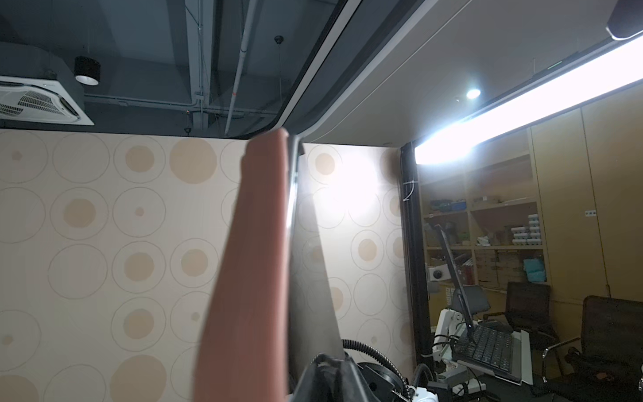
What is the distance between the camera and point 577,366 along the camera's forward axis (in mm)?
2255

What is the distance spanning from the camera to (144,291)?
2.028 feet

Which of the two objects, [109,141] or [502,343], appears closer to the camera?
[109,141]

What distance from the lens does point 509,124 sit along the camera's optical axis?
59.7 centimetres

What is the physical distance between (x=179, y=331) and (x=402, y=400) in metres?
0.571

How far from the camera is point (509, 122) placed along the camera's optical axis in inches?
23.46

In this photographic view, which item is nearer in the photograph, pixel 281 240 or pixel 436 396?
pixel 281 240

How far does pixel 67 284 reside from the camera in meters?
0.571

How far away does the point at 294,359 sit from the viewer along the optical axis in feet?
0.367

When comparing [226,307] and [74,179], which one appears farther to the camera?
[74,179]

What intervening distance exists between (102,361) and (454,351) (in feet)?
2.646

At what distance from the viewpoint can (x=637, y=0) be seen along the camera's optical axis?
0.344 metres

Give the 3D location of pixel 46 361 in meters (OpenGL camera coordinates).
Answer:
(-0.536, -0.292, -0.542)

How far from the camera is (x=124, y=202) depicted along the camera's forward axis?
0.624m

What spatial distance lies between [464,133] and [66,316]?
2.986 ft

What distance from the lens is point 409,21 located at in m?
2.085

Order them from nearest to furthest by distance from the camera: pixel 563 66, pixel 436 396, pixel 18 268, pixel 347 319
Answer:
pixel 436 396 < pixel 563 66 < pixel 18 268 < pixel 347 319

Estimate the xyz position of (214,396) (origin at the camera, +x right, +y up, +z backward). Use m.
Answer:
(-0.026, -0.045, -0.070)

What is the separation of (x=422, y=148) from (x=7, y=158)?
0.924m

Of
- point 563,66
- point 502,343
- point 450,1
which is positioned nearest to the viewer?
point 563,66

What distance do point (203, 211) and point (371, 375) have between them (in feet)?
1.799

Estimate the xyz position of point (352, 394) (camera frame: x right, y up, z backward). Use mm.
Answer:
(8, -45, -74)

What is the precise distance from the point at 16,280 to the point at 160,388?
34.5cm
